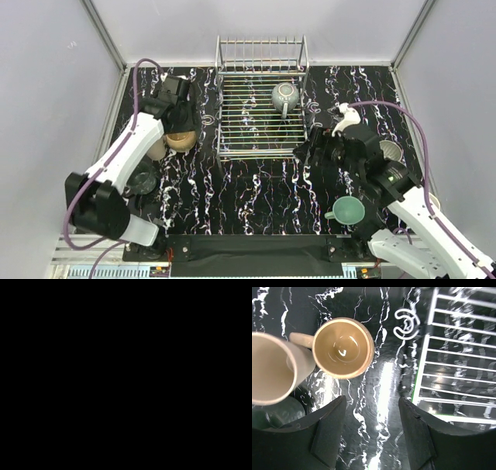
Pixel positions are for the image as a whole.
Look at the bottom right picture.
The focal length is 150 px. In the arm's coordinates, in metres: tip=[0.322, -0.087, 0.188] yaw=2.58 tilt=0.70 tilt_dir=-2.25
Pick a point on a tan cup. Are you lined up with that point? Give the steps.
Tan cup: pixel (342, 348)
Going straight down, the gripper lands at: (365, 374)
Gap right in the image ≈ -0.046 m
Gap up in the image ≈ 0.055 m
Image right, in the arm's axes = (cos(yaw), sin(yaw)) = (cos(2.58), sin(2.58)) = (-0.846, 0.533)
Image up, in the arm's axes = (-sin(yaw), cos(yaw)) = (-0.533, -0.846)
Move = gap right × image right + gap up × image up = -0.046 × (-0.846, 0.533) + 0.055 × (-0.533, -0.846) = (0.010, -0.071) m
New position = tip + move = (0.322, -0.087) + (0.010, -0.071) = (0.332, -0.158) m
Distance to move = √(0.010² + (-0.071)²) = 0.072 m
Lined up (within 0.02 m)? 0.072 ≥ 0.02, so no
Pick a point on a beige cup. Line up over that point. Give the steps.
Beige cup: pixel (271, 369)
Going straight down, the gripper lands at: (365, 374)
Gap right in the image ≈ -0.156 m
Gap up in the image ≈ 0.017 m
Image right, in the arm's axes = (cos(yaw), sin(yaw)) = (cos(2.58), sin(2.58)) = (-0.846, 0.533)
Image up, in the arm's axes = (-sin(yaw), cos(yaw)) = (-0.533, -0.846)
Move = gap right × image right + gap up × image up = -0.156 × (-0.846, 0.533) + 0.017 × (-0.533, -0.846) = (0.123, -0.098) m
New position = tip + move = (0.322, -0.087) + (0.123, -0.098) = (0.445, -0.185) m
Distance to move = √(0.123² + (-0.098)²) = 0.157 m
Already lined up (within 0.02 m)? 0.157 ≥ 0.02, so no
